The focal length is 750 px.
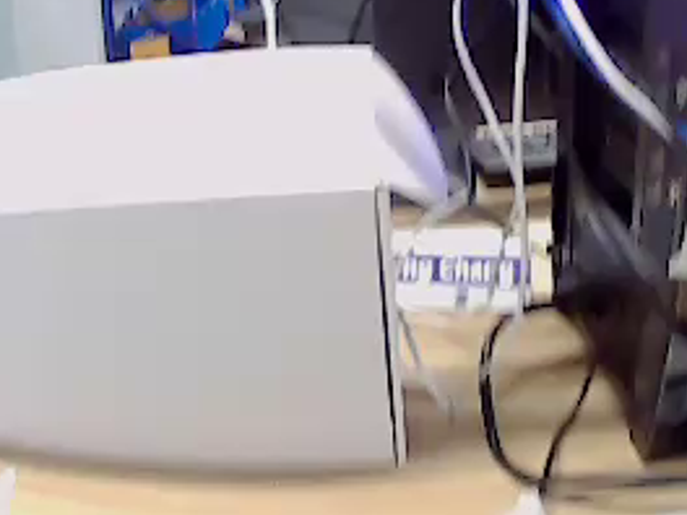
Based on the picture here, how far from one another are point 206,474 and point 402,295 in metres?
0.255

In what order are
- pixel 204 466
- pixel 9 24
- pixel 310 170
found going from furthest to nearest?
pixel 9 24 → pixel 204 466 → pixel 310 170

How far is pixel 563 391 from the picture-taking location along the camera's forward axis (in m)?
0.490

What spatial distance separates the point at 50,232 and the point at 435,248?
41.2cm

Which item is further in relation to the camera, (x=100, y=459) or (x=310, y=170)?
(x=100, y=459)

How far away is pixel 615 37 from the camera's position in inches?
14.70

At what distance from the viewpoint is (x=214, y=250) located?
1.187 ft

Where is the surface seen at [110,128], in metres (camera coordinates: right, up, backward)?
(-0.128, 0.065, -0.368)

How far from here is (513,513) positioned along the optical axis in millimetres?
394

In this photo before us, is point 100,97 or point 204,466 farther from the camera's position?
point 204,466

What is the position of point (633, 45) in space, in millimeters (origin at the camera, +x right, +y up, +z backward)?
(149, 110, -352)

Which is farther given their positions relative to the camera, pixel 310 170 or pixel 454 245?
pixel 454 245

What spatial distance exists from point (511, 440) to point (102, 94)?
1.073 ft

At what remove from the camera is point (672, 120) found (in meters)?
0.315

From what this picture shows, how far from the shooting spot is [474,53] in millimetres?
475

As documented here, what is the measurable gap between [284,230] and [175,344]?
9.9 cm

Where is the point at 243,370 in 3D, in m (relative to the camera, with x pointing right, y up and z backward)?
(-0.057, -0.064, -0.402)

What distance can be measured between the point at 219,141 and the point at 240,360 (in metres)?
0.119

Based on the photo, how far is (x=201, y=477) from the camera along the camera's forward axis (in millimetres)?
443

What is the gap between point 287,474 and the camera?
0.445 m

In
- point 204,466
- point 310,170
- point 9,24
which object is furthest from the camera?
point 9,24

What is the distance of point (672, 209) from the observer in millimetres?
341

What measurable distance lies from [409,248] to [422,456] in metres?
0.278
